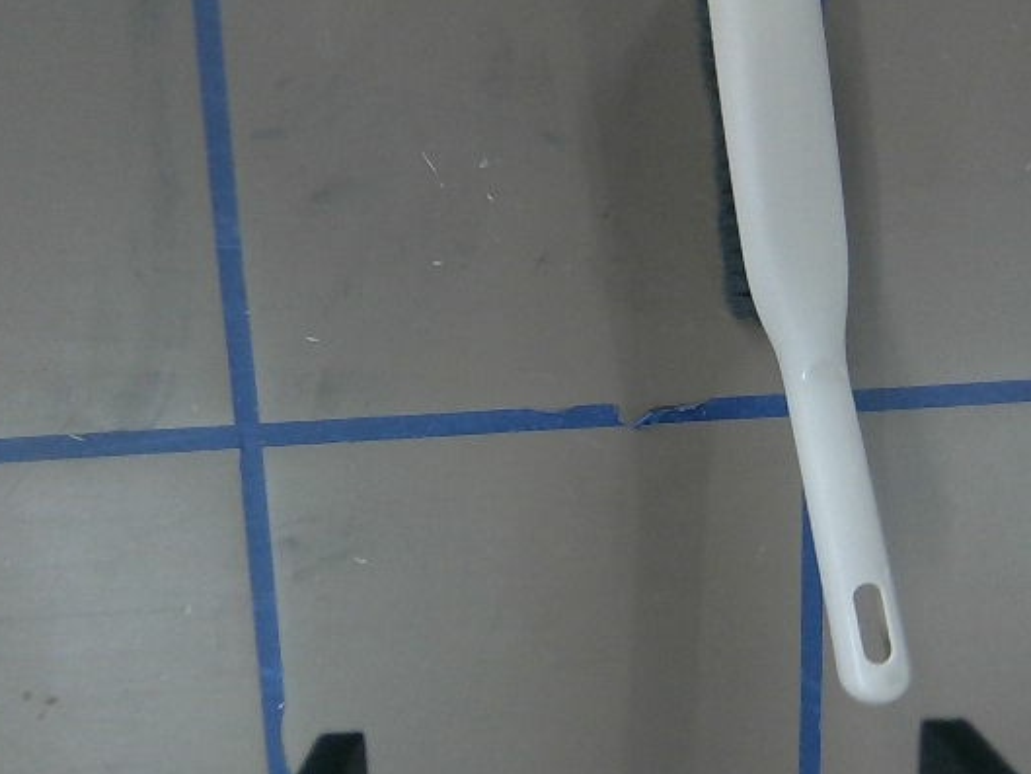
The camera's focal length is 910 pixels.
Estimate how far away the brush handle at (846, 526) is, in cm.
31.6
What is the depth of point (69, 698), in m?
0.383
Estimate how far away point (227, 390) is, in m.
0.367
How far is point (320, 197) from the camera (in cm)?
35.7
